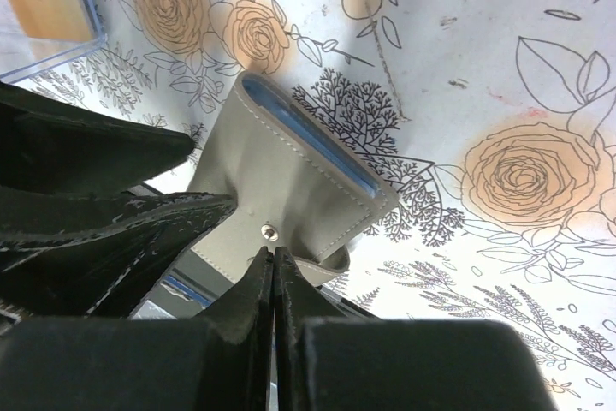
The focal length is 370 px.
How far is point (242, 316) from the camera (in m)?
0.080
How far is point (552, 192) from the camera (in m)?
0.118
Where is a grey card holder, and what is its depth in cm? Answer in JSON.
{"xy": [311, 194], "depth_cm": 14.4}
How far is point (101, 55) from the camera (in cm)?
18.5
